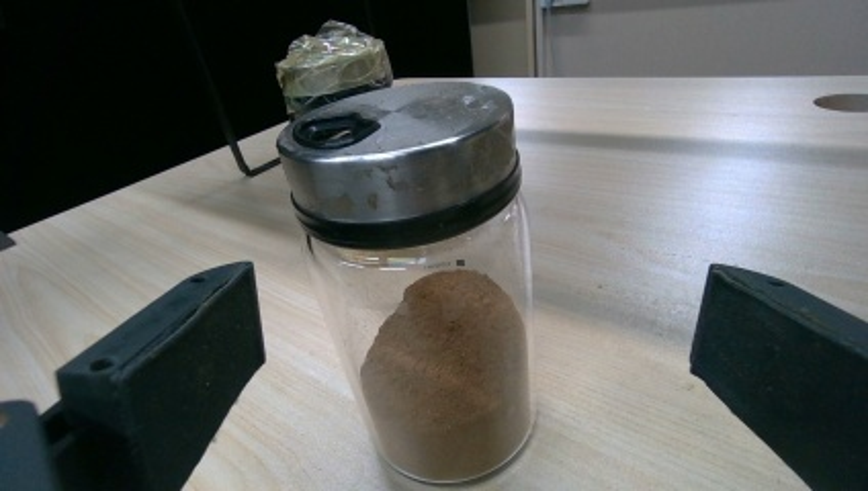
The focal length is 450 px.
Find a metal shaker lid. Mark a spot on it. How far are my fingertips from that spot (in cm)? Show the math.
Where the fingertips would meet: at (468, 271), depth ≈ 11.2 cm
Metal shaker lid: at (400, 158), depth ≈ 8.2 cm
Ahead = object depth − fingertip depth = 8.2 − 11.2 = -3.0 cm
Right of the fingertips ≈ -1.5 cm
Down from the fingertips ≈ -2.2 cm
Distance = √(ahead² + right² + down²) = √((-3.0)² + (-1.5)² + (-2.2)²) = 4.0 cm
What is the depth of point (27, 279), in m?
0.300
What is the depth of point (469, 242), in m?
0.095
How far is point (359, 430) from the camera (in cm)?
16.0
